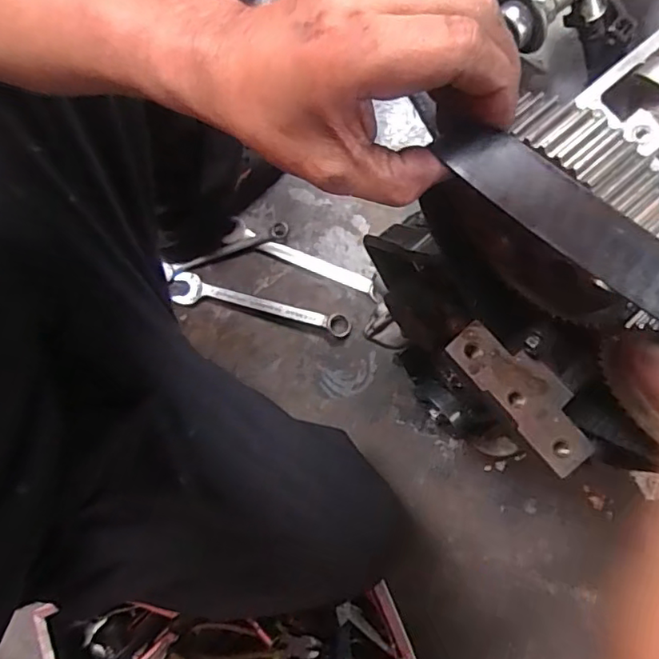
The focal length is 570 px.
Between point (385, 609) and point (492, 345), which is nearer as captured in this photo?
point (492, 345)

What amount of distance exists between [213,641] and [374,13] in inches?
26.67

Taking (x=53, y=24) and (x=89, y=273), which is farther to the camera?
(x=89, y=273)

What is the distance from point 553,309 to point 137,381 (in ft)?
1.085

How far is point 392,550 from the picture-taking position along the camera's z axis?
665 millimetres

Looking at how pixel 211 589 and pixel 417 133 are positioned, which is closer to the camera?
pixel 211 589

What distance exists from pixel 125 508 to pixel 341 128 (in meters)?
0.372

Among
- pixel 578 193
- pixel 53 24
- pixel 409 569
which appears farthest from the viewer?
pixel 409 569

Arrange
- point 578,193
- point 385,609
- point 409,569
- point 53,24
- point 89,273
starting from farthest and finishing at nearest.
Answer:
point 409,569 > point 385,609 > point 89,273 > point 53,24 > point 578,193

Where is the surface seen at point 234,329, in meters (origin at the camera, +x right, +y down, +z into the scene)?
(-0.141, 0.001, 0.853)

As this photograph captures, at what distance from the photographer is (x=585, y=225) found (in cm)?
22.3

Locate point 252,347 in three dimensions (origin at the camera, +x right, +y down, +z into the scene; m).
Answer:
(-0.114, 0.027, 0.843)

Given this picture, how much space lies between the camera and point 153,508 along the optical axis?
47.4 centimetres

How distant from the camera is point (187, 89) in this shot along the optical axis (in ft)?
0.848

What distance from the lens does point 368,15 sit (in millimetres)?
201

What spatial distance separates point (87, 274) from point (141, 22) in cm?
26.9

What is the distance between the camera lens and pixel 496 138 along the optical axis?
0.233 metres

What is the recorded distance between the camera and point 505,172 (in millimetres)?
233

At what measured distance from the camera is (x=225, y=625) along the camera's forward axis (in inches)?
26.55

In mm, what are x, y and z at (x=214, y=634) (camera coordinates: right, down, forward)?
(-134, 356, 668)

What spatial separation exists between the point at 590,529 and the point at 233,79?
0.773 meters

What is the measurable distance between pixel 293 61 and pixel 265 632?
638 millimetres

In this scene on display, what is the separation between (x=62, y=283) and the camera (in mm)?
466
